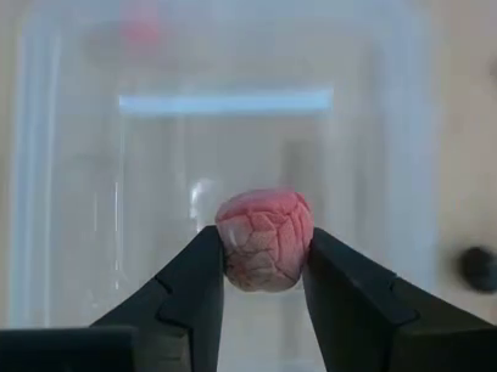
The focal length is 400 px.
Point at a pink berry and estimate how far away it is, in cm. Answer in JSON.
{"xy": [264, 238], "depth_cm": 9.3}
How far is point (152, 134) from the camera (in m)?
0.228
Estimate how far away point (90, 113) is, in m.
0.229
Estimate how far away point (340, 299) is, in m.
0.079
